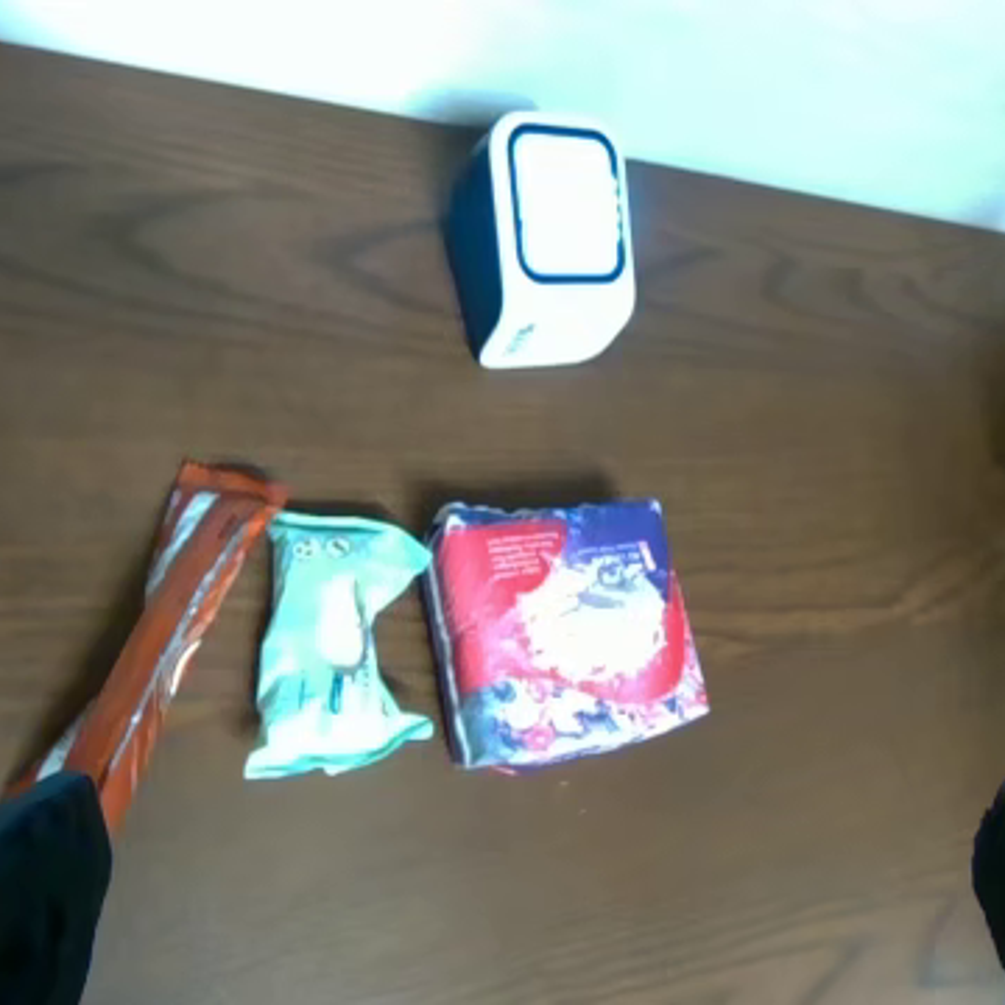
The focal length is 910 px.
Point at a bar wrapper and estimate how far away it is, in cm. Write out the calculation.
Location: (568, 657)
Endpoints: (437, 646), (682, 601)
Size in the image = √((682 - 437)² + (646 - 601)²) = 249 px
Actual size ≈ 13.0 cm
Depth = focal length × actual size / size in the image = 910 × 13.0 / 249 = 47.5 cm
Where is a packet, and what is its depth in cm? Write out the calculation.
Location: (350, 559)
Endpoints: (339, 517), (339, 771)
Size in the image = 771 - 517 = 254 px
Actual size ≈ 11.5 cm
Depth = focal length × actual size / size in the image = 910 × 11.5 / 254 = 41.2 cm
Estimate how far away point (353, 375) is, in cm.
49.0
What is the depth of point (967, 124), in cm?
67.6
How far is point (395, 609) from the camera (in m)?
0.464
